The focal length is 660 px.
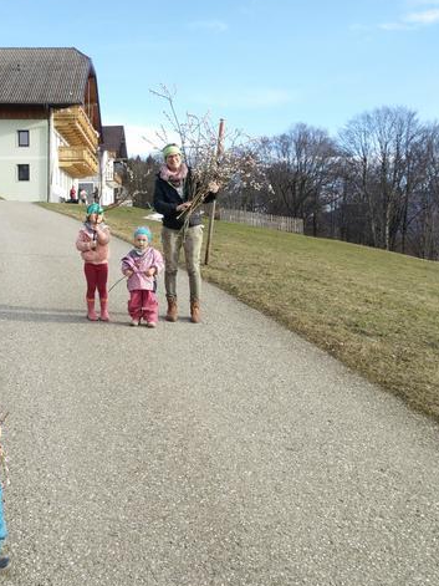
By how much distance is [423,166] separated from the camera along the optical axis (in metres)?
67.9

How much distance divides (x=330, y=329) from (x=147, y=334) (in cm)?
238

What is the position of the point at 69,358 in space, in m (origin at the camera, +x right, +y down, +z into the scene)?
(-1.46, 0.63, 6.36)

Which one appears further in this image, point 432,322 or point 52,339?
point 432,322

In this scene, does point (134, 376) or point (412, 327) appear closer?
point (134, 376)

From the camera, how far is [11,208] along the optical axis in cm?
2639

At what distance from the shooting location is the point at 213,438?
4.72m

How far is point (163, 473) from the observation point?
413cm

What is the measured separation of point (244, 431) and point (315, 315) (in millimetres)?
4486

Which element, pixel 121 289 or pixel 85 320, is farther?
pixel 121 289

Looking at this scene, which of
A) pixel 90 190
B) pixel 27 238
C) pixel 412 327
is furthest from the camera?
pixel 90 190

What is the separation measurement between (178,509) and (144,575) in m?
0.61

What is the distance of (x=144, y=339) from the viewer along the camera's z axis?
23.8 feet

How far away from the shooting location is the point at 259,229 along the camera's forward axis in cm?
3552

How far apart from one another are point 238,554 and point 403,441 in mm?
2071

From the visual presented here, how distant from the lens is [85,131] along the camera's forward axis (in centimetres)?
4653

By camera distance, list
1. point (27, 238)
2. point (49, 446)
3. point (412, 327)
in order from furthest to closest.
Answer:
point (27, 238) → point (412, 327) → point (49, 446)

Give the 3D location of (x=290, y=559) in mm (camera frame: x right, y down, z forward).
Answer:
(334, 1275, 3365)

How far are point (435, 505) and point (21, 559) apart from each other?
2.34 m

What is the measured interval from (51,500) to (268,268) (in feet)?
35.4

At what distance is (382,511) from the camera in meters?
3.91

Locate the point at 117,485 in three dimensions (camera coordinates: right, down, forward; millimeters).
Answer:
(-602, 1119, 3944)

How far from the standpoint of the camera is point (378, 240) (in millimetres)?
69188
